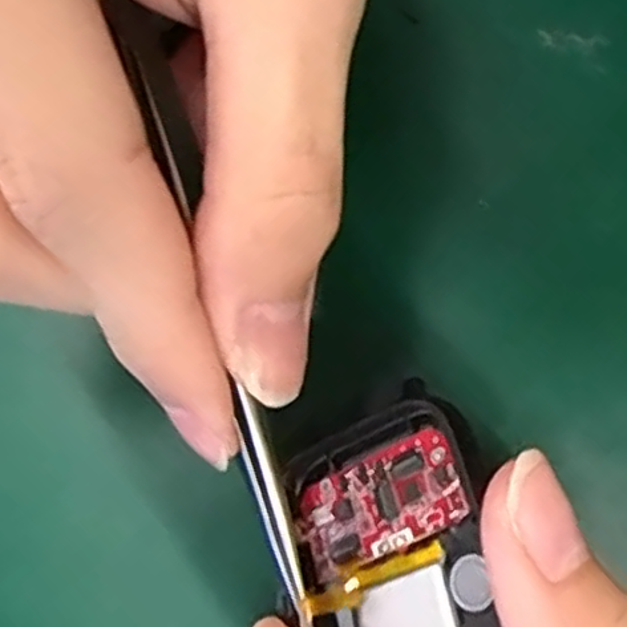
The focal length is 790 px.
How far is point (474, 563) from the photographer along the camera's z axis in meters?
0.117

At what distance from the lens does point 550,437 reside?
0.145 m

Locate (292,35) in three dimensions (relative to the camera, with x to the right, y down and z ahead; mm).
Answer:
(-3, -42, 116)

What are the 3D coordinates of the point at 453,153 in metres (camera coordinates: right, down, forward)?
(0.030, -0.034, 0.163)

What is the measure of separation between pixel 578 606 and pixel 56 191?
0.280 ft

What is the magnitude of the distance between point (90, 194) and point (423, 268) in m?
0.072

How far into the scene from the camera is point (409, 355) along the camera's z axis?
15.4 cm

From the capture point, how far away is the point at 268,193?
11.5 cm

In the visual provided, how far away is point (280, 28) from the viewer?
11.6 cm

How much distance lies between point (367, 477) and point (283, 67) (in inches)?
2.62

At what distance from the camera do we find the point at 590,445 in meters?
0.143

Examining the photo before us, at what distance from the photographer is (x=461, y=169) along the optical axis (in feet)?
0.532

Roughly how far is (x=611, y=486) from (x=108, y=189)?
0.322ft

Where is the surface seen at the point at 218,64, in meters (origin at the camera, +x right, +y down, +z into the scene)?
(-0.015, -0.039, 0.120)

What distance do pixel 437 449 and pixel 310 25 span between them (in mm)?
68

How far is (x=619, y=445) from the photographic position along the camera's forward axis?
143 millimetres

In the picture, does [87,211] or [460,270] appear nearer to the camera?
[87,211]

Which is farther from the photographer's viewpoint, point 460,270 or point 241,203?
point 460,270

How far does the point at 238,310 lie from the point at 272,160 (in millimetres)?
23

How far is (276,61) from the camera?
116mm
